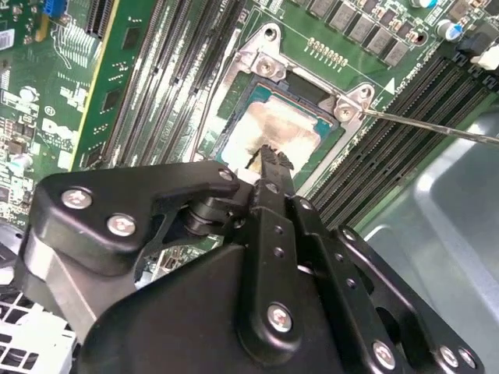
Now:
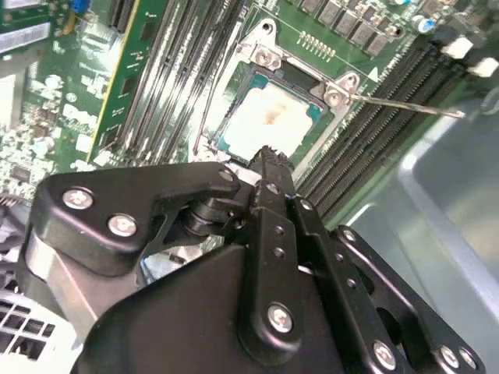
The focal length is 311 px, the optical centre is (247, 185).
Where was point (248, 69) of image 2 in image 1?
[248, 80]
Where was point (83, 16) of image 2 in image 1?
[58, 20]
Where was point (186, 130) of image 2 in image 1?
[179, 146]
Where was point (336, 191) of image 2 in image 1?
[345, 211]
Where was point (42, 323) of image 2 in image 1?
[24, 353]
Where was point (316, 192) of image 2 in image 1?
[324, 211]
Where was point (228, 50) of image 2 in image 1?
[225, 59]
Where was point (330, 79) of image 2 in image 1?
[341, 91]
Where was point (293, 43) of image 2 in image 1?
[300, 51]
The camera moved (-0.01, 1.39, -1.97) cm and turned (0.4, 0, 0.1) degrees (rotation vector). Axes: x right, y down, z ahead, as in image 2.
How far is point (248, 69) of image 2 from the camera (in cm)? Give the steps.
In image 1: (248, 80)
Lens distortion: small
With the camera's turn undone = (248, 80) rotated by (-0.4, 0, -0.1) degrees = (248, 82)
Parallax in y = 82 - 69 = 13 px
Pixels from centre = 82 - 185 = -103 px
Depth = (focal length × move down - pixels from centre × move ahead) / parallax = (311 × 1.39 - (-103) × (-1.97)) / 13 = (432.29 - 202.91) / 13 = 229.38 / 13 = 17.6 cm
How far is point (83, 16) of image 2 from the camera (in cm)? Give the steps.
In image 1: (58, 20)
Lens distortion: small
With the camera's turn undone = (58, 20) rotated by (-0.4, 0, -0.1) degrees = (58, 23)
Parallax in x = 58 - 83 = -25 px
Pixels from centre = 58 - 247 = -189 px
Depth = (focal length × move right - pixels from centre × move ahead) / parallax = (311 × (-0.01) - (-189) × (-1.97)) / (-25) = (-3.11 - 372.33) / (-25) = -375.44 / (-25) = 15.0 cm
